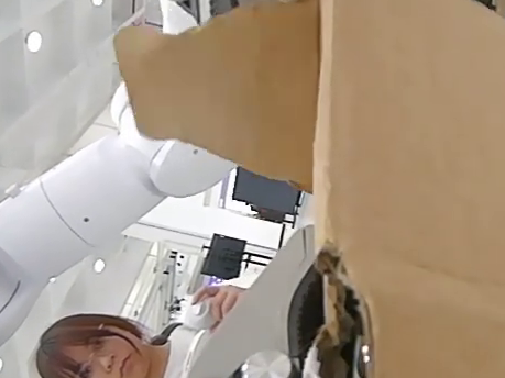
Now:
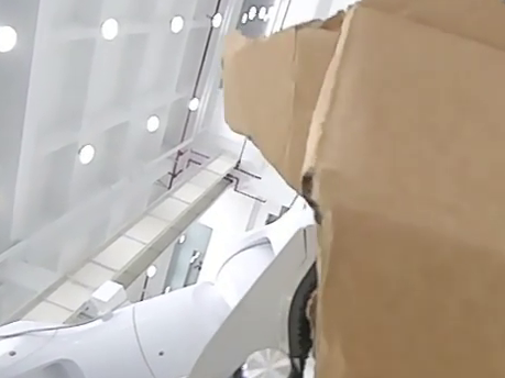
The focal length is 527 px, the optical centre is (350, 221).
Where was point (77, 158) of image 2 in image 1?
[25, 48]
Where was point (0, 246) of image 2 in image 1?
out of view
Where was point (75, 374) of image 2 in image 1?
[3, 258]
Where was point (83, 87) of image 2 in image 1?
out of view
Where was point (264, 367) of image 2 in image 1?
on the gripper
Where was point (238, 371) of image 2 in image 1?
on the gripper
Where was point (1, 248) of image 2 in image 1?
out of view
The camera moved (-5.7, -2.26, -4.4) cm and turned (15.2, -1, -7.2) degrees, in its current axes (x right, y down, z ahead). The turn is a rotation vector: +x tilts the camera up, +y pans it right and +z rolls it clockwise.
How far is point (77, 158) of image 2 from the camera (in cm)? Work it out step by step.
Same point in image 1: (25, 48)
Lens distortion: too large to triangulate
Estimated depth ≈ 520.2 cm
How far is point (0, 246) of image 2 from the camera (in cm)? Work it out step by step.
Same point in image 1: out of view, so can't triangulate
Estimated depth ≈ 461.1 cm
